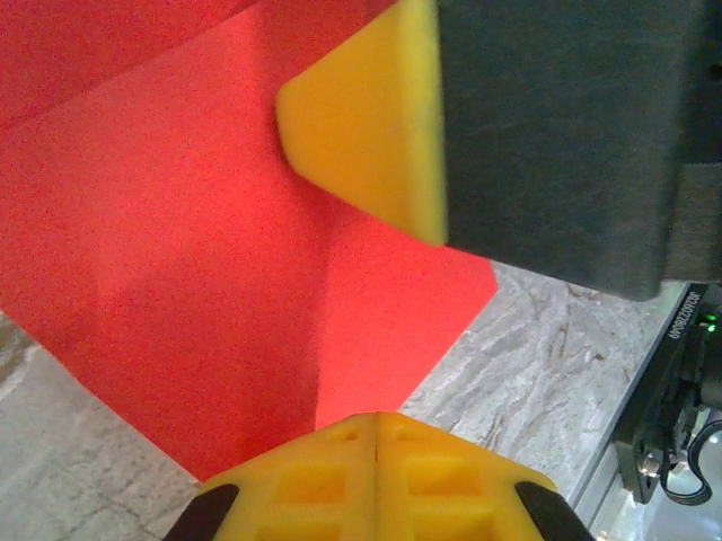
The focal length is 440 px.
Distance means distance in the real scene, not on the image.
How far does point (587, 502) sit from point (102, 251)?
0.821 feet

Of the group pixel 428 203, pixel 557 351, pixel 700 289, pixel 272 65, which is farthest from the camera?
pixel 700 289

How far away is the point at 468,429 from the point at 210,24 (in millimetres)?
134

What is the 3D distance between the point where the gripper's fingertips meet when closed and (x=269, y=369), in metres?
0.03

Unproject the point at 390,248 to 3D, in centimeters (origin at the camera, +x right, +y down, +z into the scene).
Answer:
(0.6, -0.6, 11.3)

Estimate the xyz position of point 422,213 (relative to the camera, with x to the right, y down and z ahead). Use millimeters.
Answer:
(8, -9, 66)

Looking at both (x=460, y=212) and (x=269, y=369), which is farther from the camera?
(x=269, y=369)

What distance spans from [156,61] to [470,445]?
0.272 ft

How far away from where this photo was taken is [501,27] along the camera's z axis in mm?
52

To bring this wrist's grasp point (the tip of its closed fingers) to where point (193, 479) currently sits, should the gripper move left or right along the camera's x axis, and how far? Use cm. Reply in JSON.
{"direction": "left", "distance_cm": 3.6}

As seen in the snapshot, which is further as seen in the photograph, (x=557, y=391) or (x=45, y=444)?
(x=557, y=391)

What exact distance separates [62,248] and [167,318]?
20mm

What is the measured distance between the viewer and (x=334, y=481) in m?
0.07

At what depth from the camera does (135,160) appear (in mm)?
73

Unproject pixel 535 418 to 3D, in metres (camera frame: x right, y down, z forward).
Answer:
(0.067, 0.059, 0.176)

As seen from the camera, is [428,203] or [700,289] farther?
[700,289]

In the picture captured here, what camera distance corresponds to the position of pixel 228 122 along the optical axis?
0.08 meters

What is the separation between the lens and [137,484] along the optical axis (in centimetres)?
8.0

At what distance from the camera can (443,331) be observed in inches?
5.15

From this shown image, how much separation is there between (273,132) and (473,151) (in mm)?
44

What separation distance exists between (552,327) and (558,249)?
0.12 meters

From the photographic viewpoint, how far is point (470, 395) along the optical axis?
14.5 centimetres

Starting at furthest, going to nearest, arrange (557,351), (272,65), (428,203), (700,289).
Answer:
(700,289) > (557,351) > (272,65) > (428,203)

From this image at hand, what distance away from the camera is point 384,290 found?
0.11 meters

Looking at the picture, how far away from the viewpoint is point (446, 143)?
0.06 meters

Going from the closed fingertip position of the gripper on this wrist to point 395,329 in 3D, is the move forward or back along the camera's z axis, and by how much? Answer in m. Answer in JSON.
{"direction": "forward", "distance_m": 0.025}

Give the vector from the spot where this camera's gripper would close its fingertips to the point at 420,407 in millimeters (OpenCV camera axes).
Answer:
(14, 5, 36)
